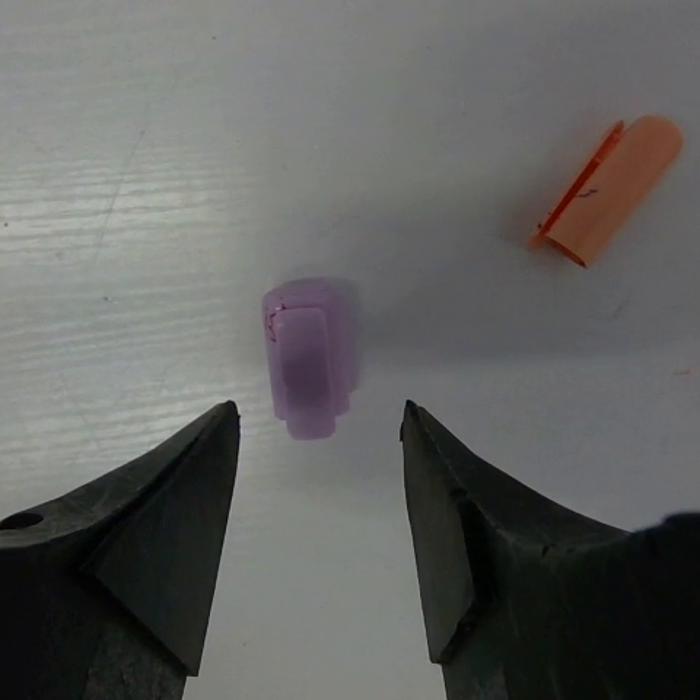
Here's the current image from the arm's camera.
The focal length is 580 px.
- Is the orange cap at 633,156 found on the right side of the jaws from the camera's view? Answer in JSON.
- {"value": true}
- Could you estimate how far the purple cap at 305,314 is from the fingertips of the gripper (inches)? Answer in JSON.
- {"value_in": 1.2}
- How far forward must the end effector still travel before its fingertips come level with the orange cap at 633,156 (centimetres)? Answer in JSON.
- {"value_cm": 4.9}
